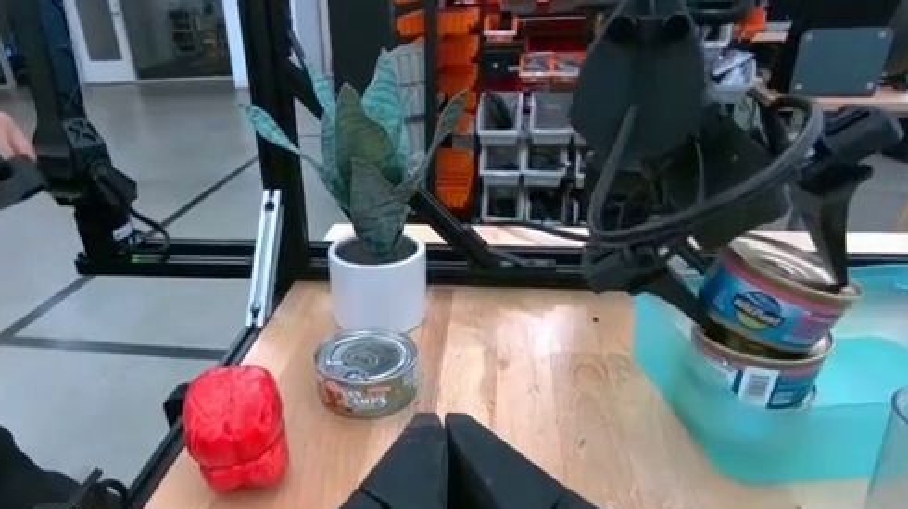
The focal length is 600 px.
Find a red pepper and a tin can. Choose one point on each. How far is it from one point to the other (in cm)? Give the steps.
Red pepper: at (232, 417), depth ≈ 38.5 cm
Tin can: at (367, 360), depth ≈ 47.6 cm
Difference across the image ≈ 9.1 cm
Depth difference = 47.6 − 38.5 = 9.1 cm
Straight-line distance = √(difference across the image² + depth difference²) = √(9.1² + 9.1²) = 12.9 cm
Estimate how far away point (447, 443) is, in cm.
9.1
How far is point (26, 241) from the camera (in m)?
3.28
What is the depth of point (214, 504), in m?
0.40
